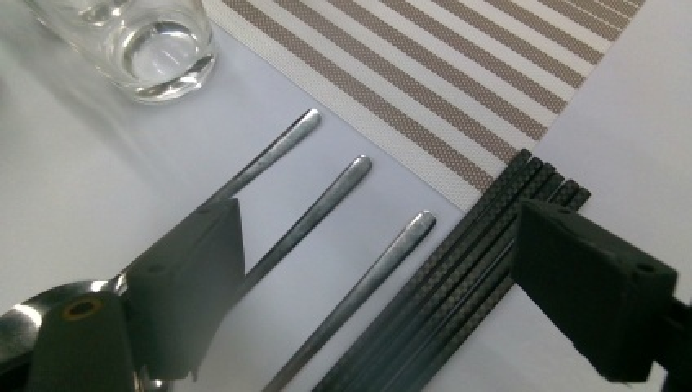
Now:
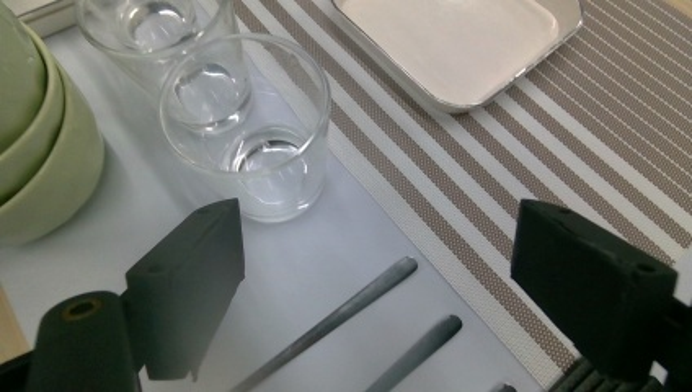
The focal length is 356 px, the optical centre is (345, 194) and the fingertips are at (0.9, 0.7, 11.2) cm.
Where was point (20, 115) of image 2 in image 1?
out of view
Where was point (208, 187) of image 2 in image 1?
[92, 79]
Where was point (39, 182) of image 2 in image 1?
out of view
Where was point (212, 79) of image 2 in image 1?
out of view
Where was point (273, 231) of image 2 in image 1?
[166, 112]
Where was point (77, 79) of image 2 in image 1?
out of view
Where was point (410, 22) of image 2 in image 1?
out of view
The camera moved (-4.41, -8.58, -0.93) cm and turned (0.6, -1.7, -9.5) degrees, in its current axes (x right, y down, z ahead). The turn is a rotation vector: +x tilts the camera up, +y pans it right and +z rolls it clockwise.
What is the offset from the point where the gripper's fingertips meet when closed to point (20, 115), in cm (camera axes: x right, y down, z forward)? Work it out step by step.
In image 1: out of view, so can't triangulate
Depth by eye ≈ 14.7 cm
Right of the camera ≈ -13.6 cm
Down from the camera ≈ -3.3 cm
From the fingertips = (right, down, depth) − fingertips = (-13.6, -3.3, 14.7) − (0.9, 0.7, 11.2) = (-14.5, -4.0, 3.5) cm
Would the fingertips close on that exact spot? no
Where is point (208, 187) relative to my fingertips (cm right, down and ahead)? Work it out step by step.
In image 1: (92, 79)
Lens distortion: small
Corrected for the turn = (92, 79) rotated by (-0.6, 1.7, 9.5) degrees = (130, 47)
Shift in y = 47 − 187 = -140 px
Pixels from centre = 47 − 194 = -147 px
Depth = (focal length × move down − pixels from centre × move ahead) ÷ shift = (356 × (-8.58) − (-147) × (-0.93)) ÷ (-140) = (-3054.48 − 136.71) ÷ (-140) = -3191.19 ÷ (-140) = 22.8 cm
Right of the camera = (x − centre x) × depth ÷ focal length = (208 − 345) × 22.8 ÷ 356 = -8.8 cm
Down from the camera = (y − centre y) × depth ÷ focal length = (187 − 194) × 22.8 ÷ 356 = -0.4 cm
From the fingertips = (right, down, depth) − fingertips = (-8.8, -0.4, 22.8) − (0.9, 0.7, 11.2) = (-9.7, -1.1, 11.6) cm
Would the fingertips close on that exact spot? no
